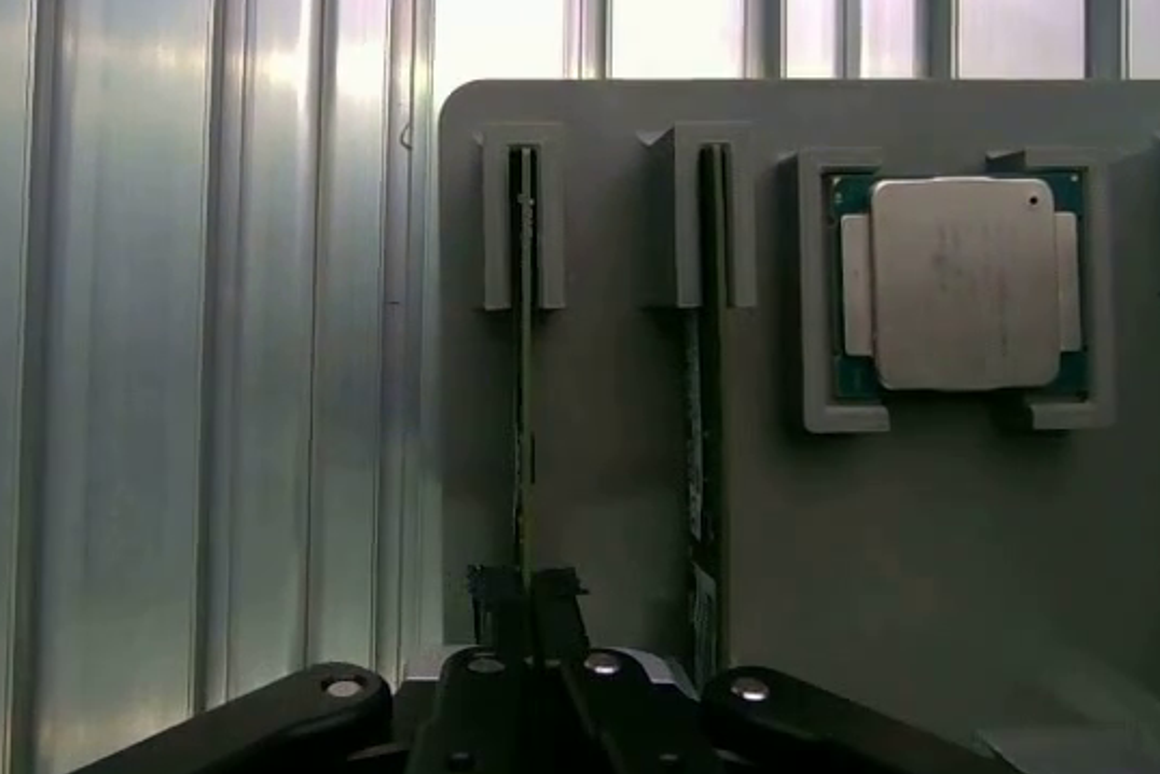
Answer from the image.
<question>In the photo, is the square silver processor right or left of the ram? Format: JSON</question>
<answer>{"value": "right"}</answer>
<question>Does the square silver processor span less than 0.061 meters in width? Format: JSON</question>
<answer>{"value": true}</answer>
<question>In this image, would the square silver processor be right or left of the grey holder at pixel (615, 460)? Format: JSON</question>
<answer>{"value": "right"}</answer>
